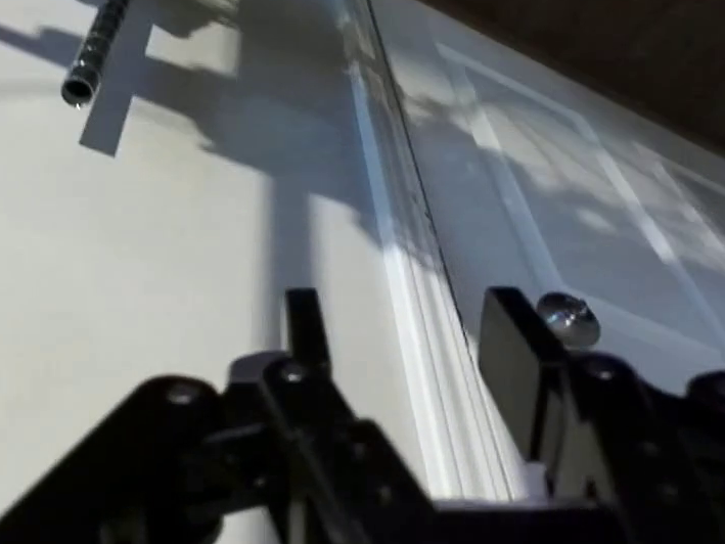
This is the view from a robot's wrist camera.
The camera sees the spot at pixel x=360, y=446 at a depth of 99 millimetres.
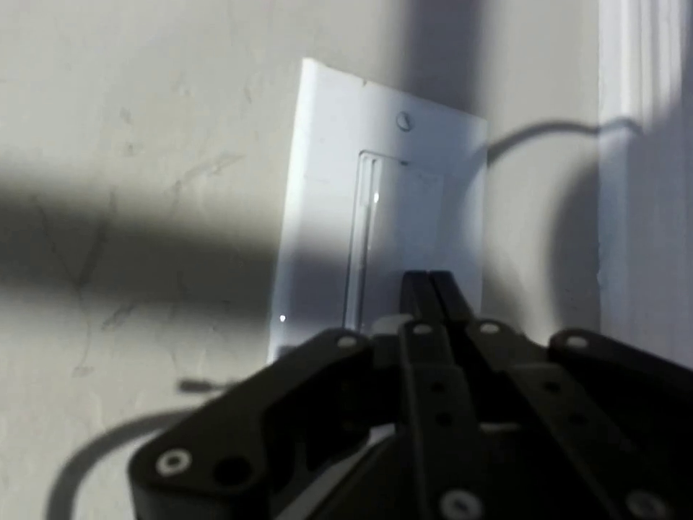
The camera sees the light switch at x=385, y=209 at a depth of 189 millimetres.
